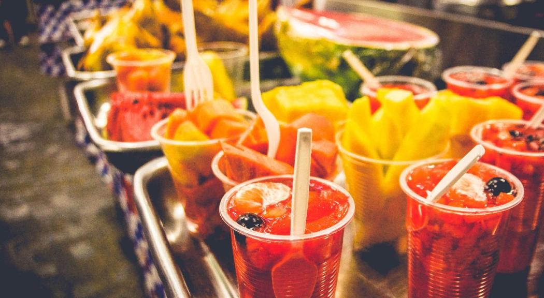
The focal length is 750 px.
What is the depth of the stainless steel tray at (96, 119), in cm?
80.7
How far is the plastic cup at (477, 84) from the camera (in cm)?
74.0
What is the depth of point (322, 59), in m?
0.974
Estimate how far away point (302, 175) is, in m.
0.480
